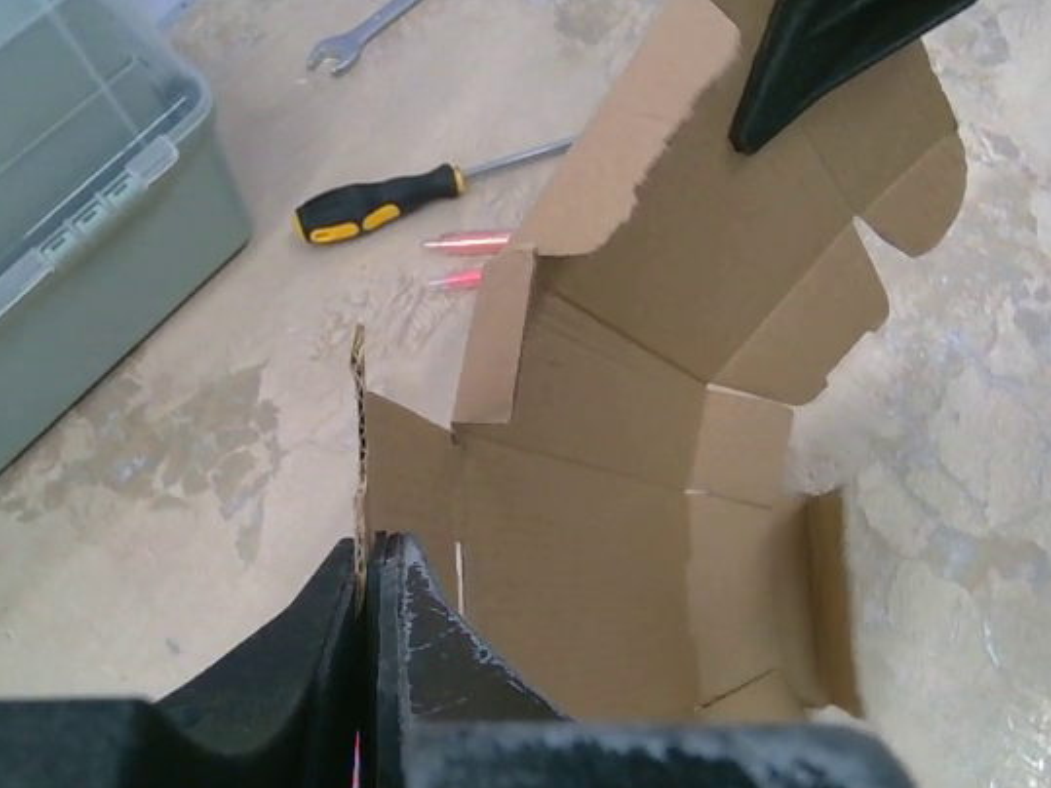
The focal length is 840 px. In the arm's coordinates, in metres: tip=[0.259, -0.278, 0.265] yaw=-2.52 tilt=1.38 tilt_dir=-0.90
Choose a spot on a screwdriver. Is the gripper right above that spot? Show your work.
Screwdriver: at (359, 207)
Where the gripper would land: (536, 754)
Offset right in the picture ≈ -0.079 m
Offset up in the picture ≈ 0.294 m
Picture right, in the arm's axes = (cos(yaw), sin(yaw)) = (cos(-2.52), sin(-2.52)) = (-0.813, -0.582)
Picture up, in the arm's axes = (-sin(yaw), cos(yaw)) = (0.582, -0.813)
Move = offset right × picture right + offset up × picture up = -0.079 × (-0.813, -0.582) + 0.294 × (0.582, -0.813) = (0.235, -0.193) m
New position = tip + move = (0.259, -0.278) + (0.235, -0.193) = (0.494, -0.471) m
Length of the move = √(0.235² + (-0.193)²) = 0.304 m
Lined up (within 0.02 m)? 0.304 ≥ 0.02, so no
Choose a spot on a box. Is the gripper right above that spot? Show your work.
Box: at (679, 297)
Where the gripper would land: (536, 754)
Offset right in the picture ≈ 0.072 m
Offset up in the picture ≈ 0.119 m
Picture right, in the arm's axes = (cos(yaw), sin(yaw)) = (cos(-2.52), sin(-2.52)) = (-0.813, -0.582)
Picture up, in the arm's axes = (-sin(yaw), cos(yaw)) = (0.582, -0.813)
Move = offset right × picture right + offset up × picture up = 0.072 × (-0.813, -0.582) + 0.119 × (0.582, -0.813) = (0.011, -0.139) m
New position = tip + move = (0.259, -0.278) + (0.011, -0.139) = (0.270, -0.417) m
Length of the move = √(0.011² + (-0.139)²) = 0.139 m
Lined up (within 0.02 m)? 0.139 ≥ 0.02, so no
